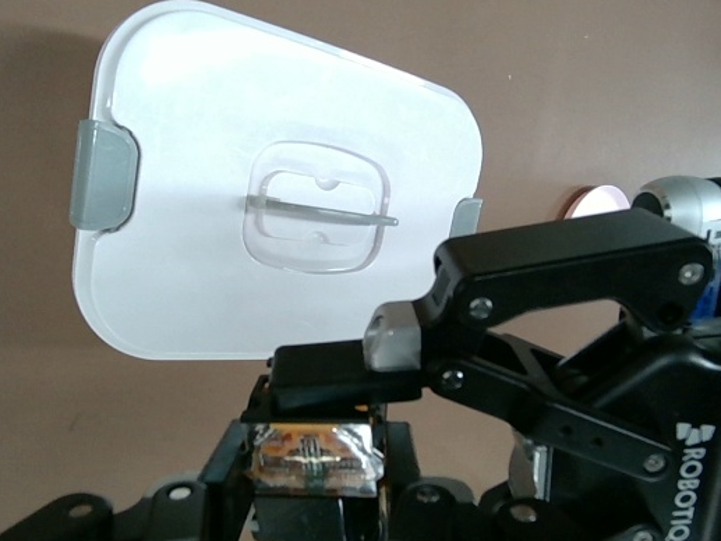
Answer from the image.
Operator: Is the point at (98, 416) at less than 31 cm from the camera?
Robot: no
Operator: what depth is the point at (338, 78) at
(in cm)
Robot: 39.3 cm
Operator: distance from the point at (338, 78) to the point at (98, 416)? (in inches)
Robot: 14.9 in
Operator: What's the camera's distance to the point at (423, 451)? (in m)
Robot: 0.773 m
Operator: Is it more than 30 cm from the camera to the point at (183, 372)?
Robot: yes
